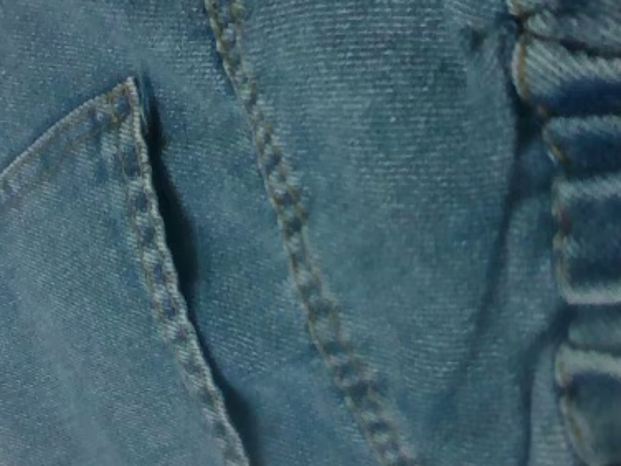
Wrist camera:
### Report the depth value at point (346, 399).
0.171 m

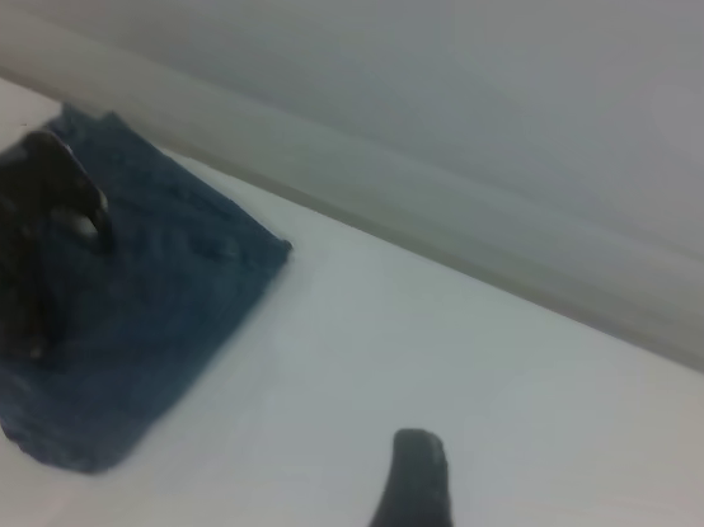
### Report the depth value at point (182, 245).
0.666 m

